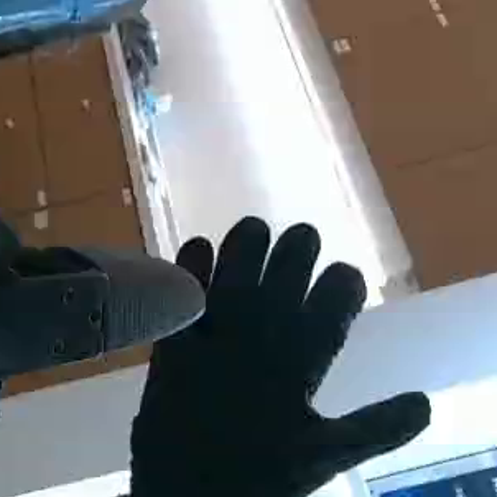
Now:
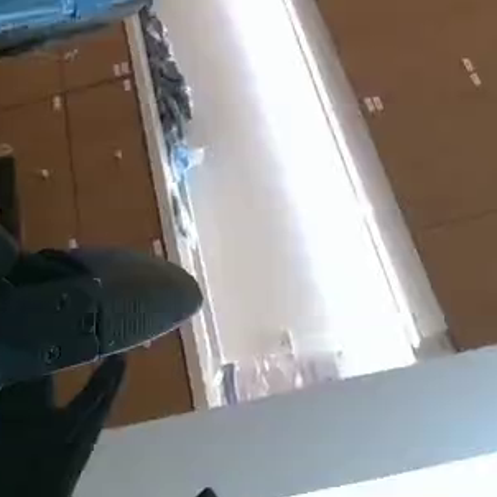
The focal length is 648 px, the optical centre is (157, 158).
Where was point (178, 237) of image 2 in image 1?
[147, 185]
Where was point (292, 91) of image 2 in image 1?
[259, 34]
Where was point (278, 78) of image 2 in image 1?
[246, 21]
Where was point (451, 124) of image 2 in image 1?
[418, 65]
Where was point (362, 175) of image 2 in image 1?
[330, 118]
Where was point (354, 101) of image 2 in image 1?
[322, 44]
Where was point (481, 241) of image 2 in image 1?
[446, 180]
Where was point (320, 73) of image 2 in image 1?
[287, 15]
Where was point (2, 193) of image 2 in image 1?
out of view
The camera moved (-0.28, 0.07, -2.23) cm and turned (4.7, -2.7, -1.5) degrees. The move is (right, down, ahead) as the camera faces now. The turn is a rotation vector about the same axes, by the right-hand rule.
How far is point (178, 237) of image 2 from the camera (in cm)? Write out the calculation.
In image 1: (147, 185)
Lens distortion: small
Without the rotation = (147, 185) rotated by (-4.7, 2.7, 1.5) degrees = (176, 239)
Parallax in x = 176 - 178 = -2 px, too small to triangulate
Depth by eye ≈ 192.2 cm
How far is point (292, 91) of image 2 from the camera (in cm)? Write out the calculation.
In image 1: (259, 34)
Lens distortion: small
Without the rotation = (259, 34) rotated by (-4.7, 2.7, 1.5) degrees = (292, 91)
Parallax in x = 292 - 292 = 0 px, too small to triangulate
Depth by eye ≈ 233.9 cm
